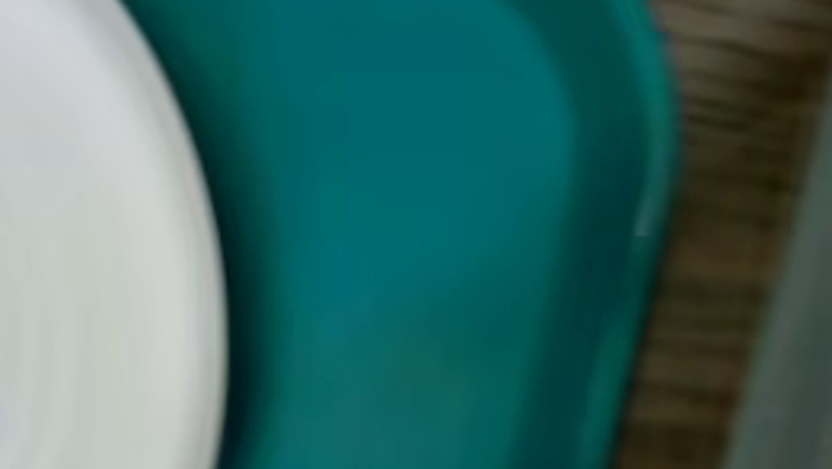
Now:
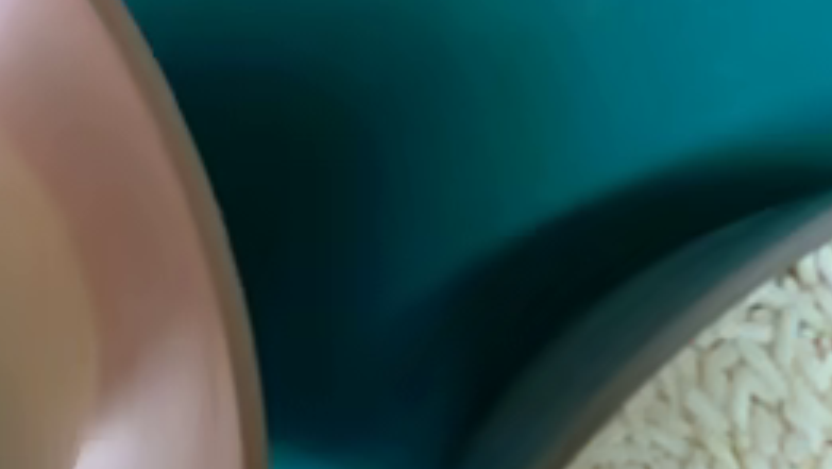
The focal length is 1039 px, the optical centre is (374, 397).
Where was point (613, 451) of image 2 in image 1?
out of view
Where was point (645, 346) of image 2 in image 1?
out of view
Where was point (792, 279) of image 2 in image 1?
out of view
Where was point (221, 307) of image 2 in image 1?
out of view
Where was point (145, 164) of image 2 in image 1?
out of view
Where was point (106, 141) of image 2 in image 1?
out of view
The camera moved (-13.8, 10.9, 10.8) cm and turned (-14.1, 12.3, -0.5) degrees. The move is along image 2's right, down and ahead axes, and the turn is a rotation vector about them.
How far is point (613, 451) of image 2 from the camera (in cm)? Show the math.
Same point in image 1: out of view, so can't triangulate
Depth ≈ 12.7 cm
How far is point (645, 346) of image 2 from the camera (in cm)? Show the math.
Same point in image 1: out of view, so can't triangulate
Depth ≈ 11.9 cm
